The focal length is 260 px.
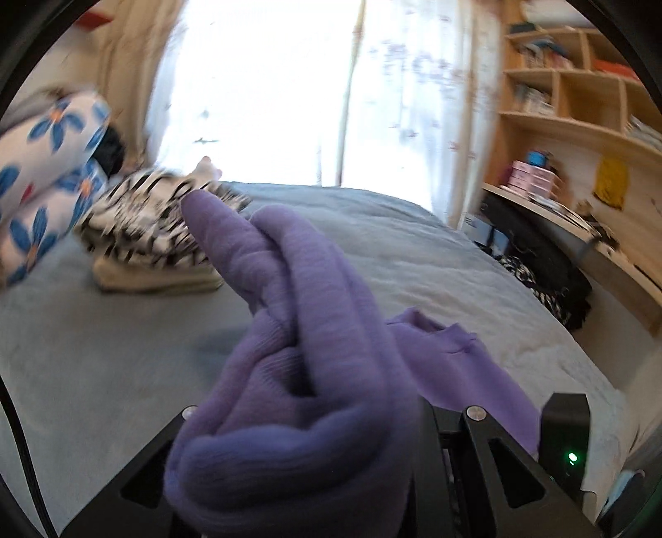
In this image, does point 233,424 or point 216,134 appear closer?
point 233,424

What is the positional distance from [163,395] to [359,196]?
1086mm

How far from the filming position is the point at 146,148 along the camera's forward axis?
0.939 m

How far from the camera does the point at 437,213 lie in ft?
4.302

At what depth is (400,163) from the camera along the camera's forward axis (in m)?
1.264

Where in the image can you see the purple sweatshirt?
(290, 331)

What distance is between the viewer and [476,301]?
52.5 cm

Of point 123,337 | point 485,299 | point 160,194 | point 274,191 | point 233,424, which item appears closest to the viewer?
point 233,424

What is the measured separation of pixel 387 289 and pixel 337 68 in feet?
3.754

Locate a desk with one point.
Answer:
[583, 227]

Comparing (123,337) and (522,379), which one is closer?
(123,337)

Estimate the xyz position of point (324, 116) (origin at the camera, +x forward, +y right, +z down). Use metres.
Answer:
(1.068, -0.026, -0.809)

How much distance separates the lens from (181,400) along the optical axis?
209 millimetres

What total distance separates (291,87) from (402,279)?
3.654 ft

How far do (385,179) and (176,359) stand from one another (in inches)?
52.18

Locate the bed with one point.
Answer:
(104, 352)

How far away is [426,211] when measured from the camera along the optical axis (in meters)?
1.203

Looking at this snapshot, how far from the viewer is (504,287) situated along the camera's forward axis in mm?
621

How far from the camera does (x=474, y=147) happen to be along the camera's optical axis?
1.153 meters

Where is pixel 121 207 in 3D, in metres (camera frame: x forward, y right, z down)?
(0.311, -0.355, -0.124)
